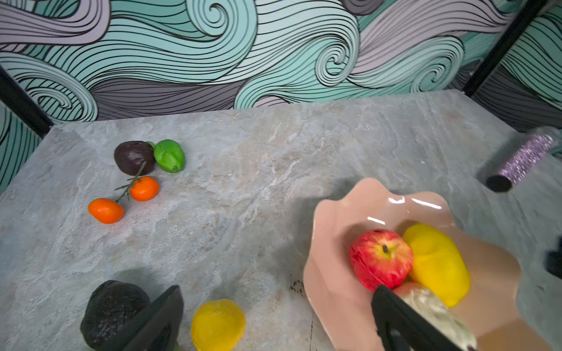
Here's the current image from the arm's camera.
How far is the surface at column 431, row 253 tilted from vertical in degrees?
59
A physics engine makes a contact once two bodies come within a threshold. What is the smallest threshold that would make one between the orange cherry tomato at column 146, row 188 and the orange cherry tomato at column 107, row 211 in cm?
2.1
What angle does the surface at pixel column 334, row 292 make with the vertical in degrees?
52
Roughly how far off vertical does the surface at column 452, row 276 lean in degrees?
59
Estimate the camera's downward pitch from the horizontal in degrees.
49
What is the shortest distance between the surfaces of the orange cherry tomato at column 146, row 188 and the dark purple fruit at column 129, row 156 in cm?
1.6
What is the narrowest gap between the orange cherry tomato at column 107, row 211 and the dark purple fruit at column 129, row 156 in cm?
6.0
